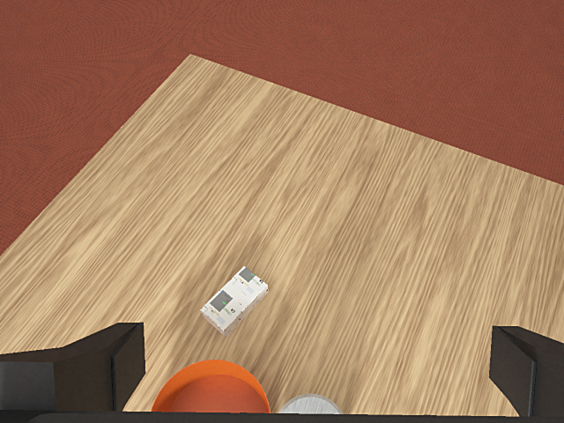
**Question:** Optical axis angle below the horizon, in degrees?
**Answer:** about 57 degrees

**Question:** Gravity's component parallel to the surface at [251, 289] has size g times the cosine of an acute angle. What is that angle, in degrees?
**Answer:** about 90 degrees

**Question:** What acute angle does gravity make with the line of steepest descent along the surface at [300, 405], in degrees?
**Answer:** about 90 degrees

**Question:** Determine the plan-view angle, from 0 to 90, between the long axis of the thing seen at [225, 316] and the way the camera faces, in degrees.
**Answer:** about 41 degrees

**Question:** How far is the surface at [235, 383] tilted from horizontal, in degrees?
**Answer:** about 1 degree

